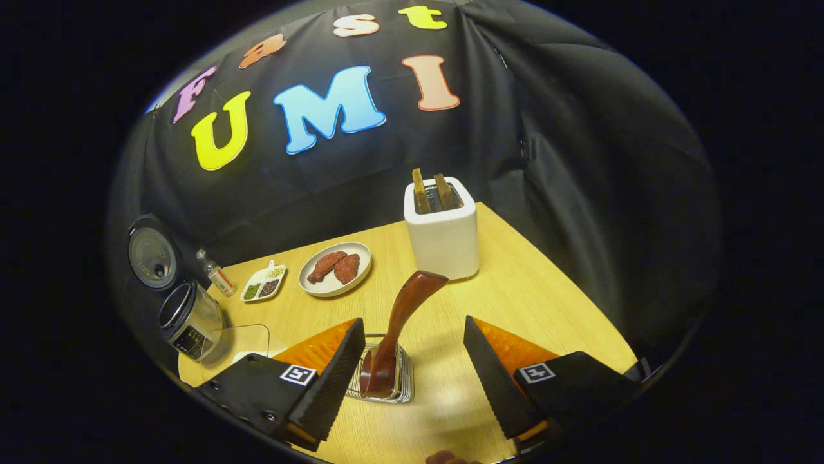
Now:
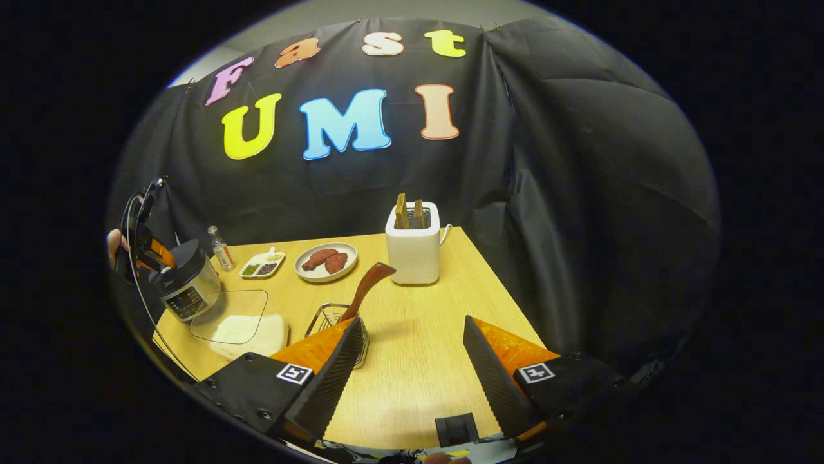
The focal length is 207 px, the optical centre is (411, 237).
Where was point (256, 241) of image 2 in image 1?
[252, 256]
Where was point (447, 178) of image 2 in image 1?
[455, 151]
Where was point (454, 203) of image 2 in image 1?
[467, 178]
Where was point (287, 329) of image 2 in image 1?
hidden
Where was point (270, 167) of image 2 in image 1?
[252, 171]
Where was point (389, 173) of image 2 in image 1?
[389, 154]
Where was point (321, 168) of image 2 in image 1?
[309, 161]
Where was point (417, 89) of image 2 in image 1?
[404, 61]
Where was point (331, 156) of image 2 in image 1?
[319, 145]
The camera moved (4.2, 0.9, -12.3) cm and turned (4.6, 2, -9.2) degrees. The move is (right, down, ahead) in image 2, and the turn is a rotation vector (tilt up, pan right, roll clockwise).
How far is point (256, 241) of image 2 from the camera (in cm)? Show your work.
In image 1: (252, 256)
Lens distortion: too large to triangulate
Depth by eye ≈ 83.7 cm
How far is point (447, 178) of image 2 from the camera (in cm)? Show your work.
In image 1: (455, 151)
Lens distortion: too large to triangulate
Depth by eye ≈ 93.6 cm
